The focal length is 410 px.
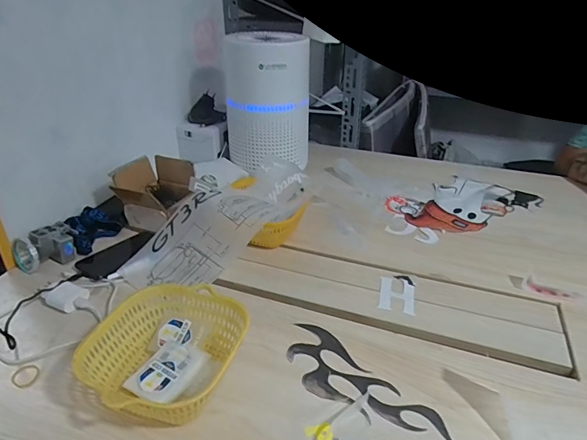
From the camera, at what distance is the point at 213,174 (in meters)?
1.008

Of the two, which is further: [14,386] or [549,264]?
[549,264]

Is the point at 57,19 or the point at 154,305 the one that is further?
the point at 57,19

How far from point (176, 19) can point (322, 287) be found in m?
0.794

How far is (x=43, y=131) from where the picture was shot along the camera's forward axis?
740 millimetres

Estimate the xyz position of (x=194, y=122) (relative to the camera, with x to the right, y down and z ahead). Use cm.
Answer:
(-26.7, -26.3, 111.0)

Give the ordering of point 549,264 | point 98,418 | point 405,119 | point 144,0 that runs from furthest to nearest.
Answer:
1. point 405,119
2. point 144,0
3. point 549,264
4. point 98,418

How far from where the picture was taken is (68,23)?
2.541 ft

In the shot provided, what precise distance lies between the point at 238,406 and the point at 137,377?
0.123 m

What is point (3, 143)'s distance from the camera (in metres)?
0.662

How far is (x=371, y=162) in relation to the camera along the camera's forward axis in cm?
116.1

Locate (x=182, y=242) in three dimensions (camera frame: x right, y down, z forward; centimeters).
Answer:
(-18.6, 3.8, 69.4)

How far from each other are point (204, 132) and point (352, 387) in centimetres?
77.5

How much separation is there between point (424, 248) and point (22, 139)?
2.407ft

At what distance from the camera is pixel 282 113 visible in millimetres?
991

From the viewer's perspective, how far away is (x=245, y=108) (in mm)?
971

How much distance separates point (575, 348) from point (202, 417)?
19.54 inches

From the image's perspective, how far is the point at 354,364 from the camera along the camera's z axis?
530 millimetres

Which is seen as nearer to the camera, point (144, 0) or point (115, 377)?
point (115, 377)

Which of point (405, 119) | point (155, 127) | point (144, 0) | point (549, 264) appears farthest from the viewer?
point (405, 119)

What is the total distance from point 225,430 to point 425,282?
0.395m

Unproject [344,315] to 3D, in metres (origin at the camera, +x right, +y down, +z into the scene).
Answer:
(0.075, 0.142, 0.615)

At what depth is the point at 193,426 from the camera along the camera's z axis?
45.4 cm
